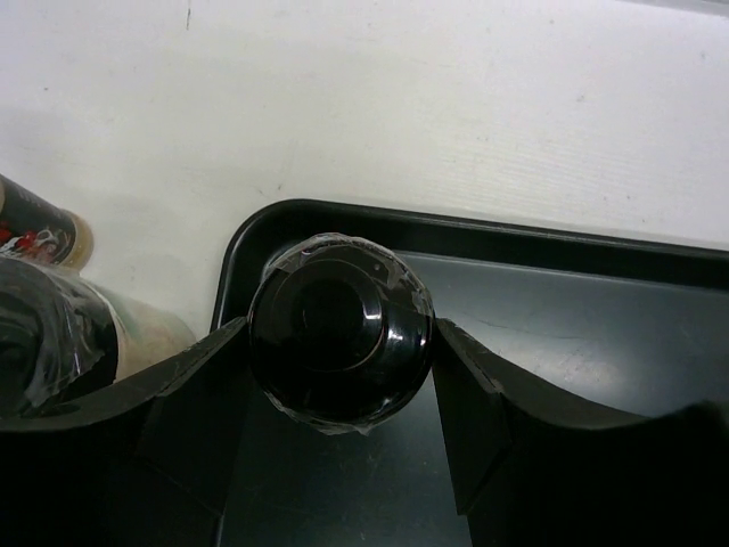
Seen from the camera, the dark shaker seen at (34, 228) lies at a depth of 206 mm.
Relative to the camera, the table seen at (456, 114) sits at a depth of 274 mm.
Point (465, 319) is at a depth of 245 mm.
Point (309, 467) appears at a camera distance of 226 mm.
